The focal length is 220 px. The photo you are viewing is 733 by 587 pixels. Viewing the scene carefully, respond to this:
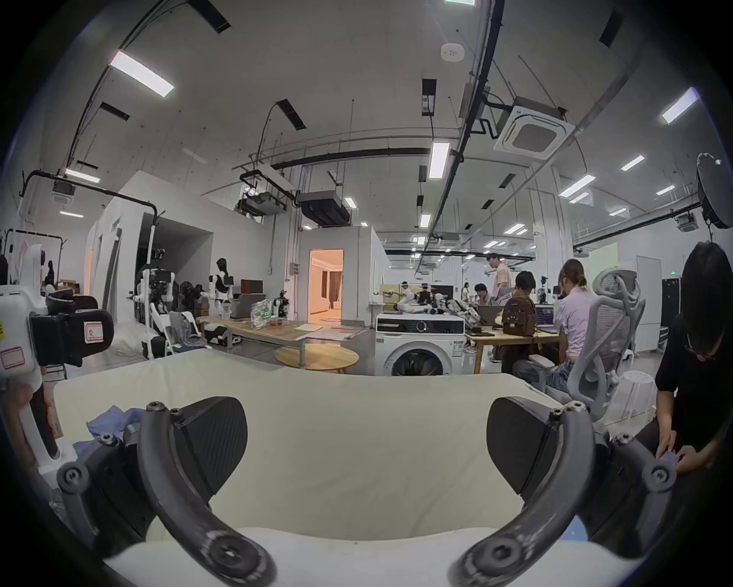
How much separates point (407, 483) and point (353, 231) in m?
6.52

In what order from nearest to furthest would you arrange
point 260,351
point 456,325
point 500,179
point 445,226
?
point 456,325 < point 260,351 < point 500,179 < point 445,226

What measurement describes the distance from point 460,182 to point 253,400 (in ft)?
27.13

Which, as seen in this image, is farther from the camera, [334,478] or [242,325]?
[242,325]

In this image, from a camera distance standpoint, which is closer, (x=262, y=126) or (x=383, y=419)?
(x=383, y=419)

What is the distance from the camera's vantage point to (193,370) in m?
0.81

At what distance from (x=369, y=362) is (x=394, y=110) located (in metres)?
5.25

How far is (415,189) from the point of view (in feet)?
23.71

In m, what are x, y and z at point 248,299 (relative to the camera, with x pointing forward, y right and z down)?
(1.606, -0.964, 0.046)

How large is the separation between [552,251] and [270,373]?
6.94 metres

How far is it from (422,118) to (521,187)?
338.2 cm

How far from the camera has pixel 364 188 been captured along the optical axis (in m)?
7.28

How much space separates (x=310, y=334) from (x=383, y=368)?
52.7 centimetres

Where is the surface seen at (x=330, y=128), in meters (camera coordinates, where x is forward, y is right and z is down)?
(4.448, -0.928, -4.187)

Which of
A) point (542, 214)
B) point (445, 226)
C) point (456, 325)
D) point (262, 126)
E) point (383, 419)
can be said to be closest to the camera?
point (383, 419)

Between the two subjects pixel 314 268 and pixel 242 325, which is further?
pixel 314 268

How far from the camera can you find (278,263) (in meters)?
6.01

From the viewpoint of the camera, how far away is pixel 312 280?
677.2 cm

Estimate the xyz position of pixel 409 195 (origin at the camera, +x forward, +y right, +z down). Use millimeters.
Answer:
(7613, 1630, -3745)

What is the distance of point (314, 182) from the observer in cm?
666.4

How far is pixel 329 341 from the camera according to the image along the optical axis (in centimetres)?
422.8

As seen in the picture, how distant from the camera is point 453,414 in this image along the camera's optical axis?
0.66m

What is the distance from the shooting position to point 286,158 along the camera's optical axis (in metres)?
5.35
